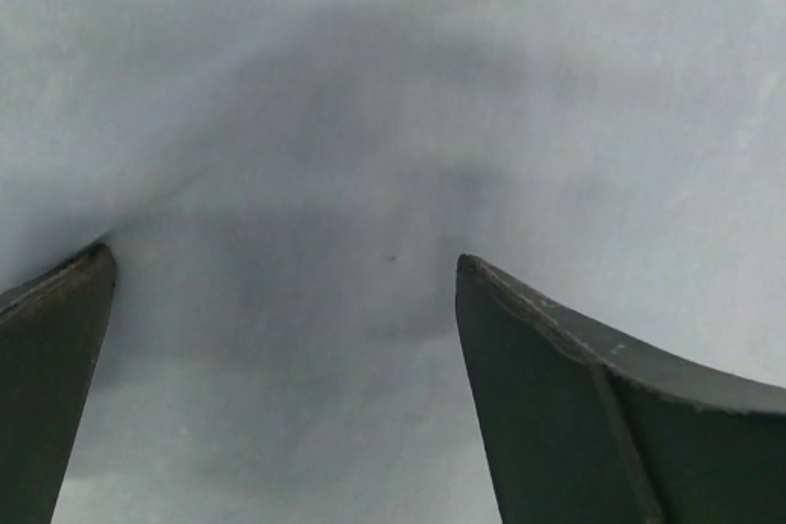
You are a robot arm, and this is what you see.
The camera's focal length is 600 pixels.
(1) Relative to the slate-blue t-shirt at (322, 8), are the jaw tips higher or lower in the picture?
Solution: Lower
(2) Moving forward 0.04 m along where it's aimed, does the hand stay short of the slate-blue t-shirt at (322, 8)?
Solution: Yes
